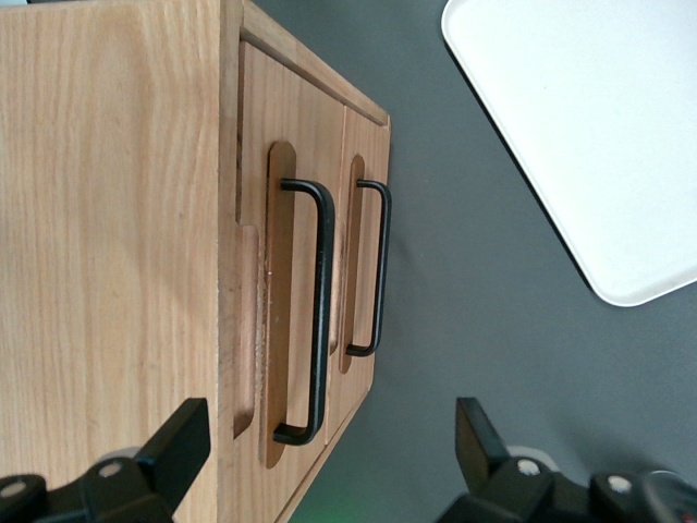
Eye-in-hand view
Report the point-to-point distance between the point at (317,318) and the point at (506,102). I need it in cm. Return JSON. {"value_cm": 34.4}
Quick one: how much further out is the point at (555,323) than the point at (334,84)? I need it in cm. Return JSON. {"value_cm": 15.8}
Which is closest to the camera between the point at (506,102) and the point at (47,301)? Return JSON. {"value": "point at (47,301)"}
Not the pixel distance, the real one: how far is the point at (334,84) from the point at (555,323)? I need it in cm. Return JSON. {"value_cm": 35.6}
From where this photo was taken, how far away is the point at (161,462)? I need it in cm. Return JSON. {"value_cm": 10.8}
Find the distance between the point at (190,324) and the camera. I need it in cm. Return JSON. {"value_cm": 21.2}
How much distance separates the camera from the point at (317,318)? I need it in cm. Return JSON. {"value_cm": 25.3}
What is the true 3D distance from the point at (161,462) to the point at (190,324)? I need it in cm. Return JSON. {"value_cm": 11.1}
